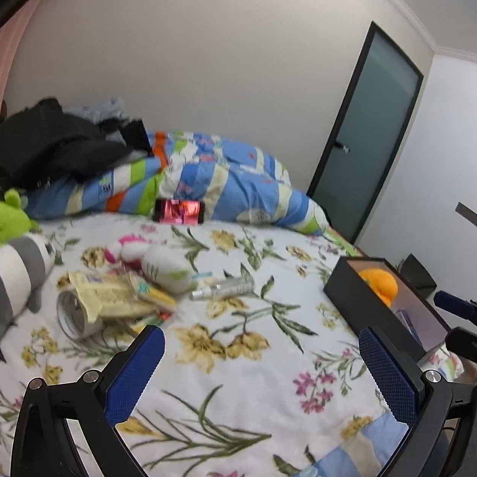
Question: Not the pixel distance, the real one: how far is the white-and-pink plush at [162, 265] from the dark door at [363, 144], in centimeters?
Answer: 188.0

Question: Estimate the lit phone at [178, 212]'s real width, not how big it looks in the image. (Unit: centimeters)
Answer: 7.7

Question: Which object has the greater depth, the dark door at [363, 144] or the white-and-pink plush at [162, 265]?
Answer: dark door

